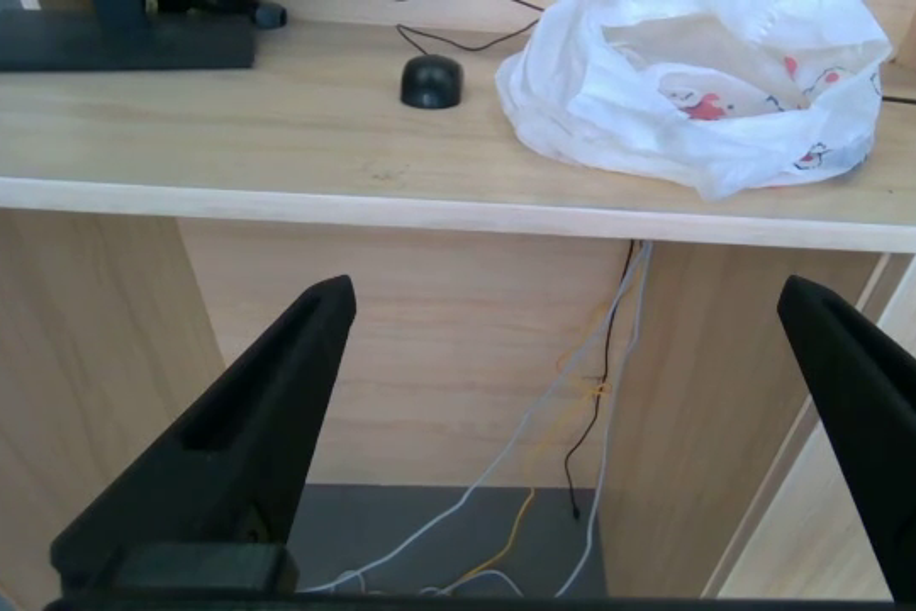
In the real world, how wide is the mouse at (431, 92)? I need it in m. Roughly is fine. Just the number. 0.05
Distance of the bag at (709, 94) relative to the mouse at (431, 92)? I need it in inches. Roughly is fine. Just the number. 9
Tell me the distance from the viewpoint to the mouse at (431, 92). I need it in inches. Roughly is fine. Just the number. 17
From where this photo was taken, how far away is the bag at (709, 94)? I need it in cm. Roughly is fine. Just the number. 44
